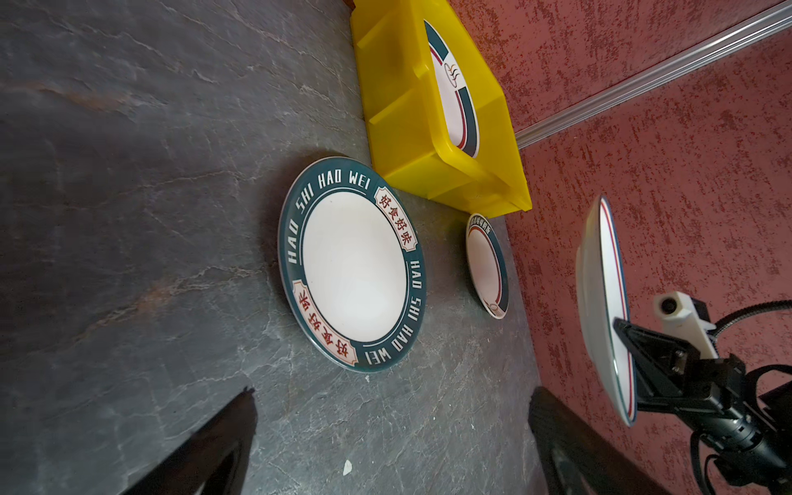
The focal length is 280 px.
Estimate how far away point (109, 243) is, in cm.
13.8
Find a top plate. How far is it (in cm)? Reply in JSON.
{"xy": [350, 256], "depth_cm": 25.9}
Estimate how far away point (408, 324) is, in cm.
28.8
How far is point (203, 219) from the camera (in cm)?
17.4
